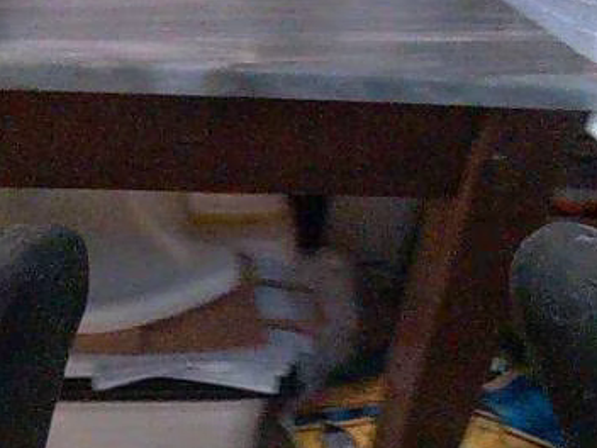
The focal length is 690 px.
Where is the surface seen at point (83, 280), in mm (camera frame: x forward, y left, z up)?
(100, 32, -8)

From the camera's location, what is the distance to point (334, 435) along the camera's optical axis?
35.00 inches

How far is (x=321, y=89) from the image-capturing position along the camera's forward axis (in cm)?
36.2

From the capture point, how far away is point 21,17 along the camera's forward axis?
1.234ft

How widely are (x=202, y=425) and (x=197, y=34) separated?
1.805 feet

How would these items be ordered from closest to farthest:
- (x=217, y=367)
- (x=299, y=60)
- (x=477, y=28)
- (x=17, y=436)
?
1. (x=17, y=436)
2. (x=299, y=60)
3. (x=477, y=28)
4. (x=217, y=367)

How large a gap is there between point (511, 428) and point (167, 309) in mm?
416

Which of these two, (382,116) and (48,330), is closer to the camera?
(48,330)

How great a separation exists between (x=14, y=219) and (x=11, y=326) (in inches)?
35.20

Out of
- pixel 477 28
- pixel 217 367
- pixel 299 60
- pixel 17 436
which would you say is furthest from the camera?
pixel 217 367

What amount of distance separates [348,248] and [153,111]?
0.712 m

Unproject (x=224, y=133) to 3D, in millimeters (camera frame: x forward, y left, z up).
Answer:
(384, 42, 51)

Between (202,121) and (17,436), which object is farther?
(202,121)

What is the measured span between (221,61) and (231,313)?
0.528 meters

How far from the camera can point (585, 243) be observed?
90mm

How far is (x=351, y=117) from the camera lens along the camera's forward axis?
385 mm

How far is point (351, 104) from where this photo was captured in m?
0.378

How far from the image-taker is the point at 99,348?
76.4 cm

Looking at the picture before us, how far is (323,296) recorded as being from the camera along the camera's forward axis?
0.904 m

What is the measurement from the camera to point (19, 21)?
1.216 feet

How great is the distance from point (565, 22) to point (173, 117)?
0.286 meters

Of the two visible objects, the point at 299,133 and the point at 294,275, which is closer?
the point at 299,133

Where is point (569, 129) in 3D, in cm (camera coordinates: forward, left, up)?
(40.2, -15.5, 5.4)
